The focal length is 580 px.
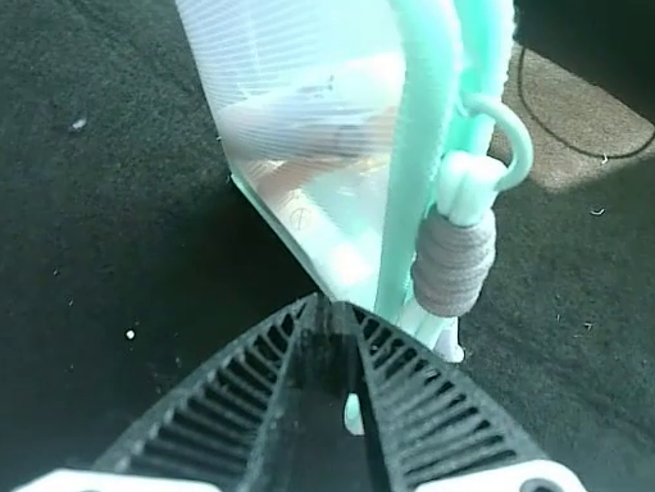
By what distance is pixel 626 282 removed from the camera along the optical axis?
1.058 feet

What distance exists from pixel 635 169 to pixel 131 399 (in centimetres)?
31.4

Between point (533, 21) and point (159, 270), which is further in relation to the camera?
point (533, 21)

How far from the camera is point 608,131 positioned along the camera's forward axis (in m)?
0.365

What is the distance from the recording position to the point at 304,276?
296 millimetres

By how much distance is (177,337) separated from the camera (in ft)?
0.908

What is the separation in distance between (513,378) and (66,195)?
243mm

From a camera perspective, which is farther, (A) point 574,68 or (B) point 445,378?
(A) point 574,68

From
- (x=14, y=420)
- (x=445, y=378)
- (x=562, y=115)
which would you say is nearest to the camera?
(x=445, y=378)

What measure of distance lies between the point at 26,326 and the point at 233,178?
0.377 ft

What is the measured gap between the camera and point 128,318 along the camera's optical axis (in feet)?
0.909

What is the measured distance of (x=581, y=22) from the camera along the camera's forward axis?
40.2 centimetres

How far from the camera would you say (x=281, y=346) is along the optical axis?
0.121m

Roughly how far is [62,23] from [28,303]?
16.9 cm

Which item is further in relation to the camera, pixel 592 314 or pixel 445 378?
pixel 592 314

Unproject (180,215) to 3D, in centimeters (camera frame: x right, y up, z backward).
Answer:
(-7.5, 1.6, -30.2)

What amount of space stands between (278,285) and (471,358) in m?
0.103

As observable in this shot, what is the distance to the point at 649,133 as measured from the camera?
36.9 cm

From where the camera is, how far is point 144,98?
1.077 feet

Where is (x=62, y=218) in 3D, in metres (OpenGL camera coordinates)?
(-0.130, 0.014, -0.292)

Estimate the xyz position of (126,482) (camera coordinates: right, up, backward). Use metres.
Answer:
(-0.026, -0.030, -0.078)

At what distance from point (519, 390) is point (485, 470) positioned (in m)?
0.226

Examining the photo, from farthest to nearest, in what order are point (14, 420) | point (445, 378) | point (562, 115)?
point (562, 115) > point (14, 420) > point (445, 378)
